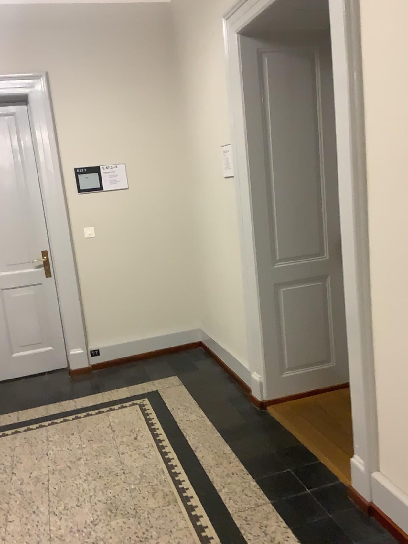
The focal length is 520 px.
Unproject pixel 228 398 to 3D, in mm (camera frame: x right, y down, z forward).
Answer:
(171, 888, 3625)

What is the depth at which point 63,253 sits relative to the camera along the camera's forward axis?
14.3ft

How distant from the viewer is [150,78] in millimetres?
4359

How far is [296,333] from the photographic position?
3403 mm

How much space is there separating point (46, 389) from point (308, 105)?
116 inches

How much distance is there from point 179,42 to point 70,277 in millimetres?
2163

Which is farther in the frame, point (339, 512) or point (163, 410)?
point (163, 410)

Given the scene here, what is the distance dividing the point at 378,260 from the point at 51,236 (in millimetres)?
3130

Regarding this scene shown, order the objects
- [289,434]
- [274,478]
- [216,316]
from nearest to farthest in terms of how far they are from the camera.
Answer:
[274,478] → [289,434] → [216,316]

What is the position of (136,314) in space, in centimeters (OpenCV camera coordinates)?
(-60, 37, 461)

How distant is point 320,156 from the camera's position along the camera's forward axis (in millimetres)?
3279

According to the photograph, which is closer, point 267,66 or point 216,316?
point 267,66

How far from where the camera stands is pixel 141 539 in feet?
7.45

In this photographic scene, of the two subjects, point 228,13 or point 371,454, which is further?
point 228,13

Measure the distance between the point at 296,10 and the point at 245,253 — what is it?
140 centimetres

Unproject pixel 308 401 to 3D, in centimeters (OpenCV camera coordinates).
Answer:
(68, 84, 337)

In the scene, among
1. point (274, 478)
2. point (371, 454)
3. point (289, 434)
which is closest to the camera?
point (371, 454)

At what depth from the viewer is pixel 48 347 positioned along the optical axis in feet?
15.0

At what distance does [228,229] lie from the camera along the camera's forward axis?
3606mm

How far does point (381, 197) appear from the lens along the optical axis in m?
1.92

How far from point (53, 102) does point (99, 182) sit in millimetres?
724

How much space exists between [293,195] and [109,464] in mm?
1945

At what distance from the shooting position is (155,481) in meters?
2.69
